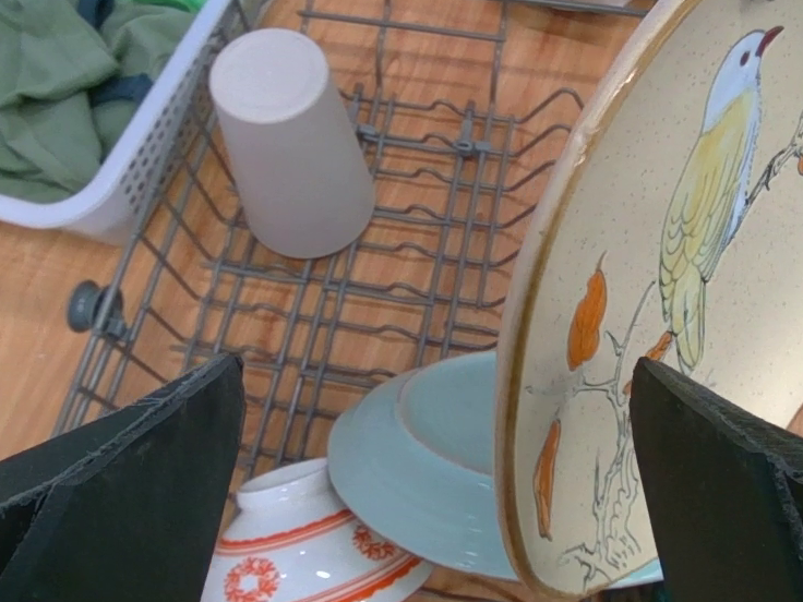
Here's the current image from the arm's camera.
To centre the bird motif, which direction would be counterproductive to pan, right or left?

left

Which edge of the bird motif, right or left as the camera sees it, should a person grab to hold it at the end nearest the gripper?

left

